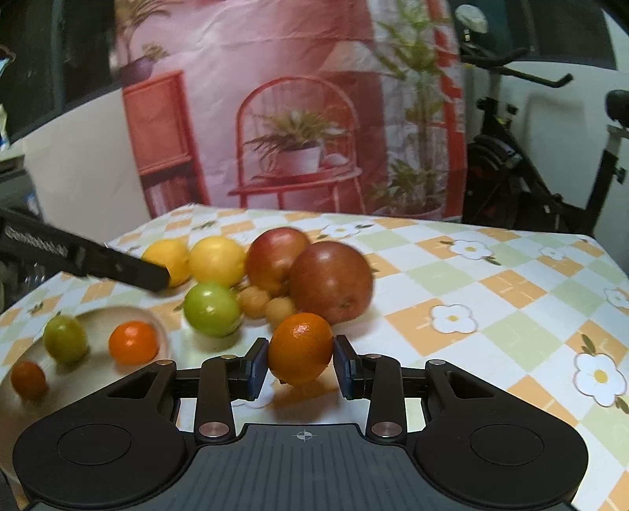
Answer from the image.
(1) Tell me which of the green fruit at (65, 338) and the checked tablecloth at (491, 283) is more distant from the lens.
A) the green fruit B) the checked tablecloth
Solution: B)
(2) Tell me which of the spot at (93, 208) and the cream plate at (153, 318) is more distant from the lens.
A) the cream plate at (153, 318) B) the spot at (93, 208)
Solution: B)
(3) Tell me which of the spot at (97, 254) and the spot at (441, 229) is more distant from the lens.
A) the spot at (97, 254) B) the spot at (441, 229)
Solution: B)
(4) Tell me which of the spot at (292, 273) and the spot at (135, 253) is more distant from the lens.
A) the spot at (292, 273) B) the spot at (135, 253)
Solution: B)
(5) Tell me which of the spot at (131, 351) and the spot at (176, 345) is more distant from the lens.
A) the spot at (131, 351) B) the spot at (176, 345)
Solution: B)
(6) Checking: how far is the checked tablecloth at (491, 283) from the spot at (292, 273)?
A) 0.191 meters B) 0.398 meters
Solution: A)
(7) Work out how far the green fruit at (65, 338) is from the cream plate at (153, 318).
A) 0.046 meters B) 0.091 meters
Solution: B)
